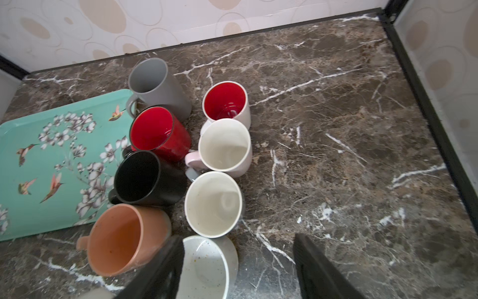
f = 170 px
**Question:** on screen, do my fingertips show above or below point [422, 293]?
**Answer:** The fingertips appear above point [422, 293] in the photo.

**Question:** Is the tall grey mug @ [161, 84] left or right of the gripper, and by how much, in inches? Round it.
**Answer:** Looks like 5 in left.

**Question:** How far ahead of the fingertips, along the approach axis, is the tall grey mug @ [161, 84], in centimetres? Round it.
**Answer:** Approx. 26 cm.

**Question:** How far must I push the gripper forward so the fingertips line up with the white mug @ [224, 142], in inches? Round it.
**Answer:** 9 in forward.

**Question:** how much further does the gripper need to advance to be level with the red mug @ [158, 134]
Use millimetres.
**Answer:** The red mug @ [158, 134]: 281 mm.

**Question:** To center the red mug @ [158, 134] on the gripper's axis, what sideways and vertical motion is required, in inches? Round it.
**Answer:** The sideways and vertical offset from the gripper's axis to the red mug @ [158, 134] is 7 in left and 2 in down.

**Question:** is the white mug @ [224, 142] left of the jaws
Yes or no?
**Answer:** Yes

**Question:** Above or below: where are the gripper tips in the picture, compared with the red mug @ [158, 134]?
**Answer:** The gripper tips appear below the red mug @ [158, 134] in the picture.

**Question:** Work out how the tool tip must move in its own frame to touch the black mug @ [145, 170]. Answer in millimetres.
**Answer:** Move the gripper 177 mm left, 95 mm down and 209 mm forward.

